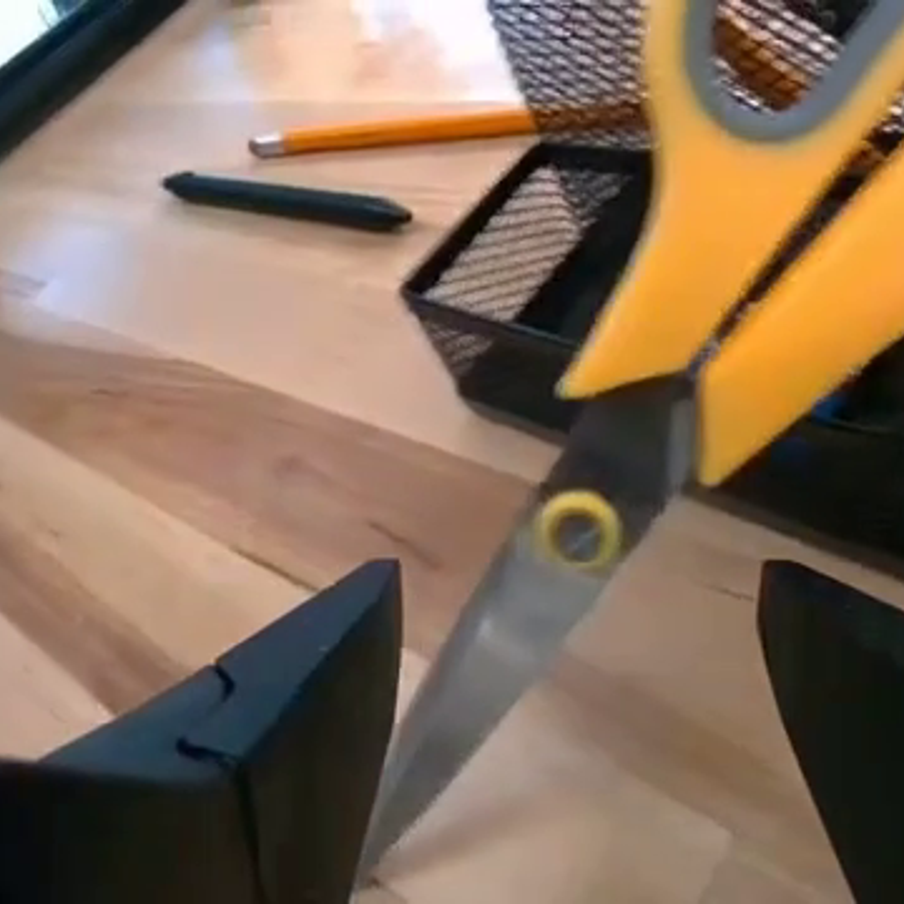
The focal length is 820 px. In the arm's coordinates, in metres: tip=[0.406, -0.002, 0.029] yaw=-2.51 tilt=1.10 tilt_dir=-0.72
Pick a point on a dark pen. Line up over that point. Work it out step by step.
Dark pen: at (340, 209)
Where the gripper would land: (668, 698)
Offset right in the image ≈ -0.088 m
Offset up in the image ≈ 0.178 m
Image right, in the arm's axes = (cos(yaw), sin(yaw)) = (cos(-2.51), sin(-2.51)) = (-0.807, -0.590)
Image up, in the arm's axes = (-sin(yaw), cos(yaw)) = (0.590, -0.807)
Move = offset right * image right + offset up * image up = -0.088 * (-0.807, -0.590) + 0.178 * (0.590, -0.807) = (0.176, -0.092) m
Goal = tip + move = (0.406, -0.002) + (0.176, -0.092) = (0.582, -0.094) m
Distance to move = sqrt(0.176^2 + (-0.092)^2) = 0.199 m
Lined up already (within 0.02 m)? 0.199 >= 0.02, so no
